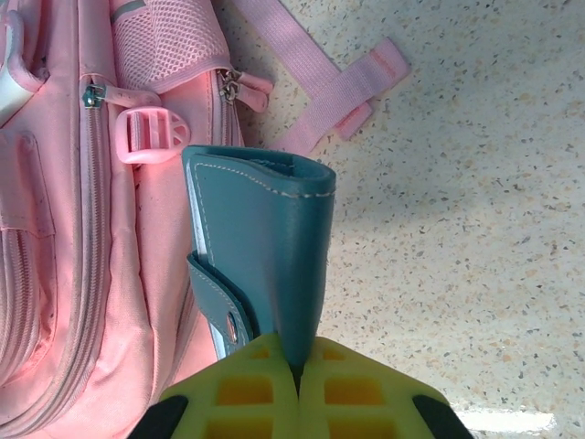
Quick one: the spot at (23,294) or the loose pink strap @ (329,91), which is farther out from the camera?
the loose pink strap @ (329,91)

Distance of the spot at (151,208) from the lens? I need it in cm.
20.1 cm

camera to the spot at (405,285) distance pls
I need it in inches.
8.4 in

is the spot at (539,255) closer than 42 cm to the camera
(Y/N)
Y

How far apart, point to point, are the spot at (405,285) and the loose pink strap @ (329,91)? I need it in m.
0.132 m

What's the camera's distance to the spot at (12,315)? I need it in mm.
175 mm

